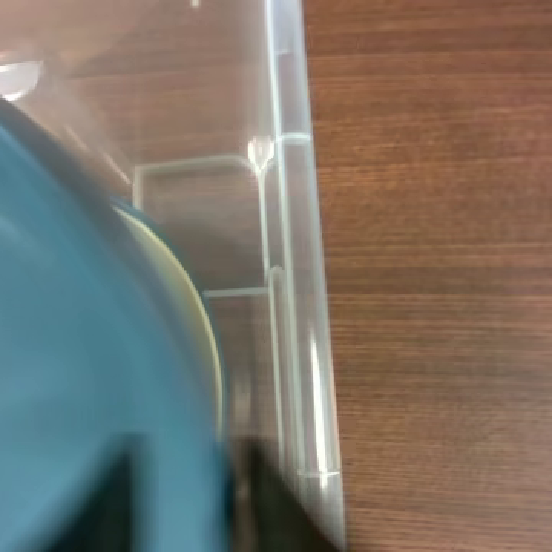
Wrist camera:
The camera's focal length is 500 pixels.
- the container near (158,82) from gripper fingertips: 25 centimetres
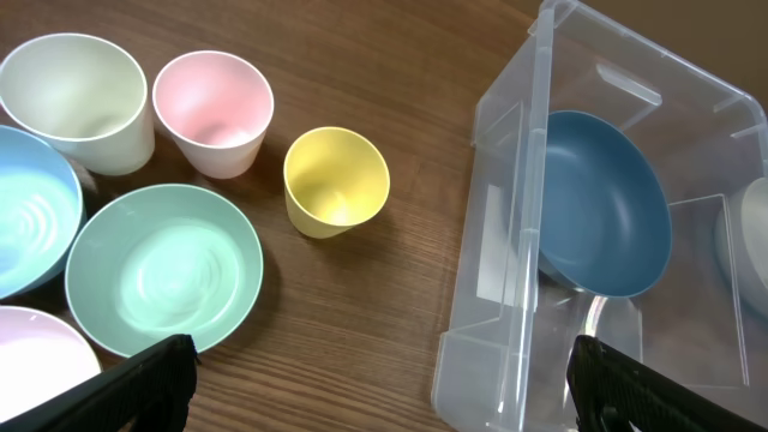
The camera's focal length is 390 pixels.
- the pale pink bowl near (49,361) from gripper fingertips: 29 centimetres
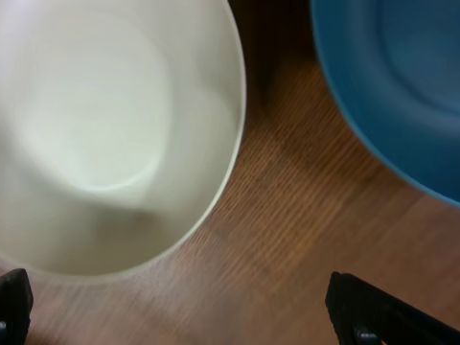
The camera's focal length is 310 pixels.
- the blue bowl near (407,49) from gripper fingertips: 17 centimetres
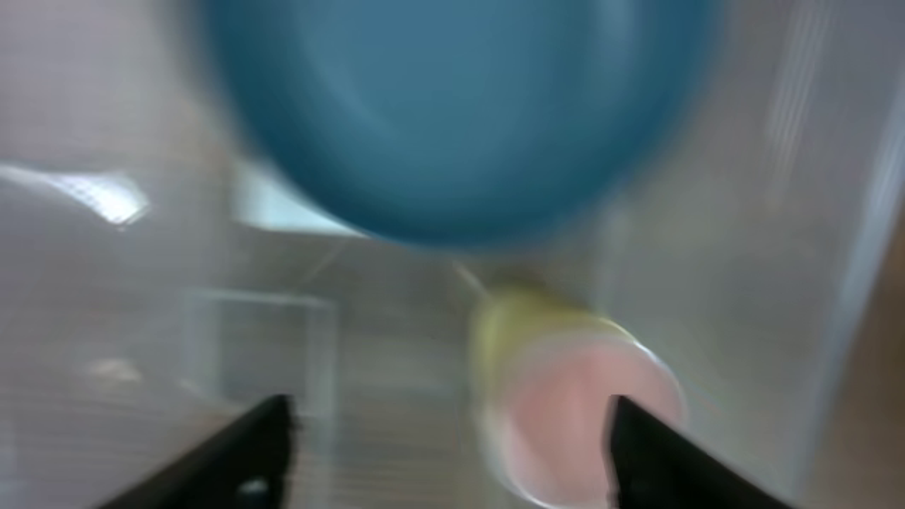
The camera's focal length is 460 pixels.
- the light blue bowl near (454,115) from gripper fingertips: 17 centimetres
